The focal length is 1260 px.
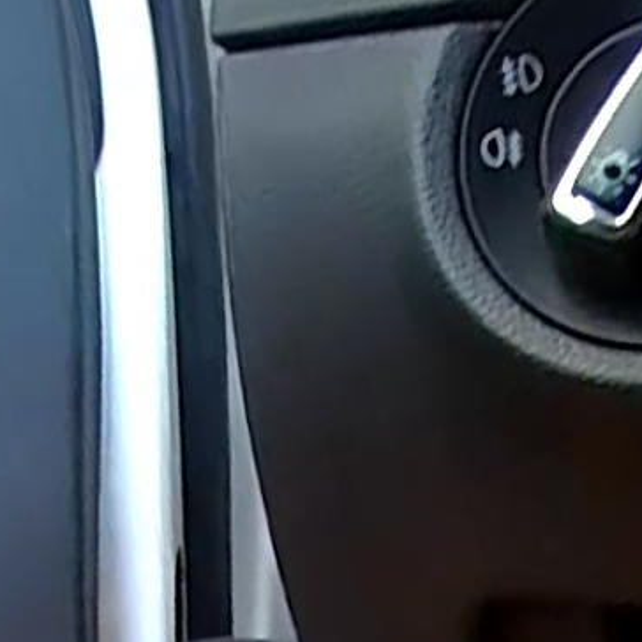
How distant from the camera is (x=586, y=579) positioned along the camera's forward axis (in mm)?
198

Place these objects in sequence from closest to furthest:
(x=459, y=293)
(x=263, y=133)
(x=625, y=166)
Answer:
(x=625, y=166) → (x=459, y=293) → (x=263, y=133)

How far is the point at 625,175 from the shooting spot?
0.172 meters

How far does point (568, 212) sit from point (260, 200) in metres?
0.063

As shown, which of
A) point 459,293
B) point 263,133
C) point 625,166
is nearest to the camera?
point 625,166

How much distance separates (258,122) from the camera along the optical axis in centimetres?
21.3

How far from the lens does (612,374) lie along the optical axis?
0.182 meters

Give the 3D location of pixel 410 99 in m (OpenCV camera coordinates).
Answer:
(0.014, -0.034, 0.198)

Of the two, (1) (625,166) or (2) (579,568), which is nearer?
(1) (625,166)

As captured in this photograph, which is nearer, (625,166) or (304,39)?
(625,166)

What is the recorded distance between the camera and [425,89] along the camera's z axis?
0.643 ft

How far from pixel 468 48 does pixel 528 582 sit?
0.086 metres

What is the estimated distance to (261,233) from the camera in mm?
223

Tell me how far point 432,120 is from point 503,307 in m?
0.030

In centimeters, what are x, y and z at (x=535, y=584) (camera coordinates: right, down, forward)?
(3.5, 4.4, 20.5)

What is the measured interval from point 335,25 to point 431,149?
2.5cm

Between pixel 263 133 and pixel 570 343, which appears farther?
pixel 263 133

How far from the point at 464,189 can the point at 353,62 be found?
0.095ft

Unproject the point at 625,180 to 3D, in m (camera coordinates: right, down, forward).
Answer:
(0.042, -0.019, 0.173)

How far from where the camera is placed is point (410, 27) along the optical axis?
0.646ft

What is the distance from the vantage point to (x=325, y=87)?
206mm

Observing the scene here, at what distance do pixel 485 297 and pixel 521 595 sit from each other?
53 mm

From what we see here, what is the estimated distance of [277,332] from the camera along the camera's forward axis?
0.232 meters
